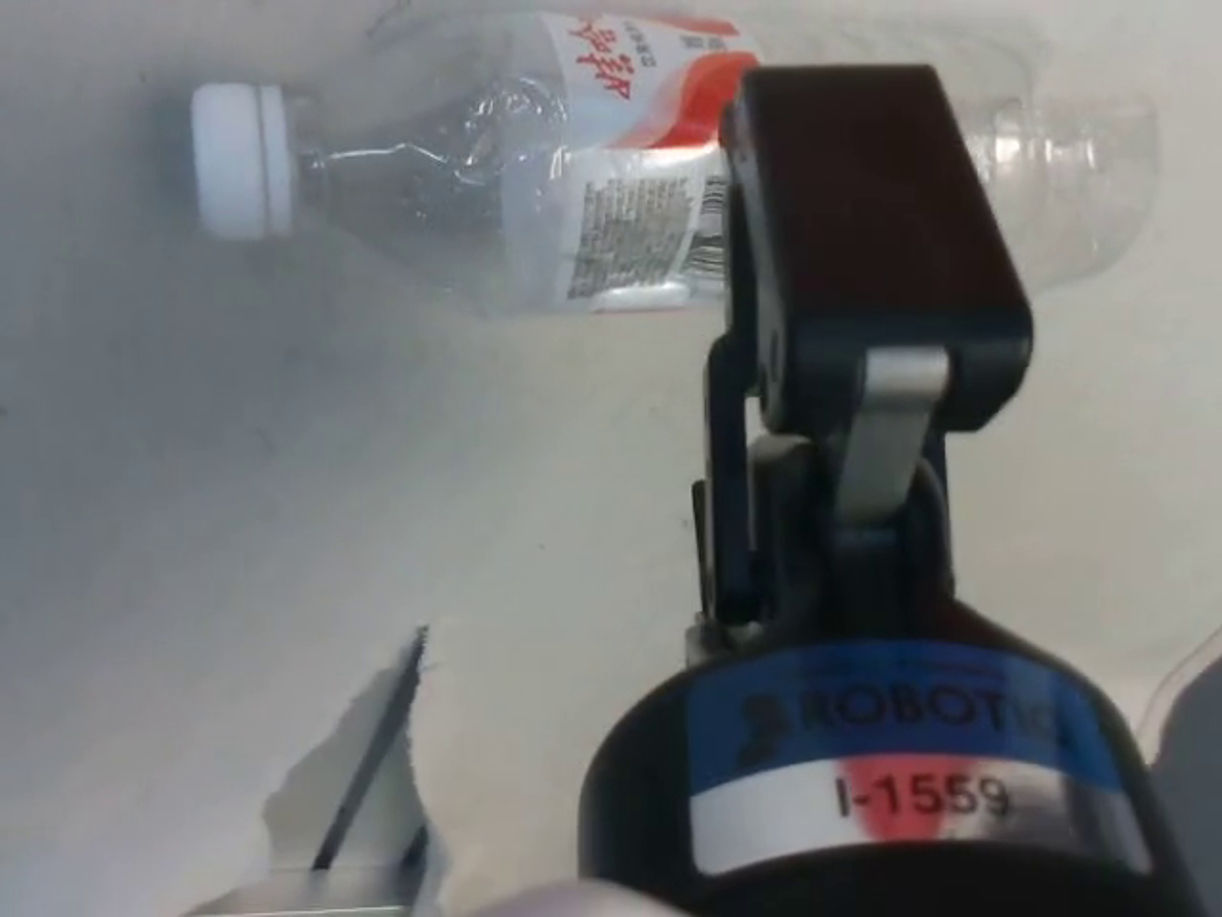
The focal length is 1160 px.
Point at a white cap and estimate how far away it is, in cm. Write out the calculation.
Location: (239, 123)
Opposite edges: (236, 84), (250, 240)
Size in the image = √((250 - 236)² + (240 - 84)²) = 157 px
True size ≈ 3.1 cm
Depth = focal length × true size / size in the image = 1160 × 3.1 / 157 = 22.9 cm
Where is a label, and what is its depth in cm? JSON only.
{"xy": [652, 81], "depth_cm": 24.3}
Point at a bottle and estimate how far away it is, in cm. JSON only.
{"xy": [527, 157], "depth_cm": 24.0}
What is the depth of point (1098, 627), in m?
0.541
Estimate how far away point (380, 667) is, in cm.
42.2
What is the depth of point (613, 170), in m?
0.241
